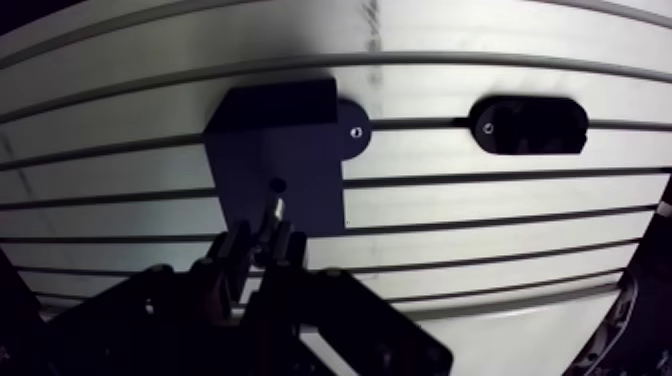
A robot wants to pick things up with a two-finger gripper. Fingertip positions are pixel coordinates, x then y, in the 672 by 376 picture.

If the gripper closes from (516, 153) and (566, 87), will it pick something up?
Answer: Yes

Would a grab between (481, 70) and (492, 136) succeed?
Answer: No

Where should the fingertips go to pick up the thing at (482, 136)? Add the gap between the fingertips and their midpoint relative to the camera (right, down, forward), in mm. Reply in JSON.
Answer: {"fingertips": [[527, 79], [535, 160]], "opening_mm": 71, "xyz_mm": [150, -57, 255]}

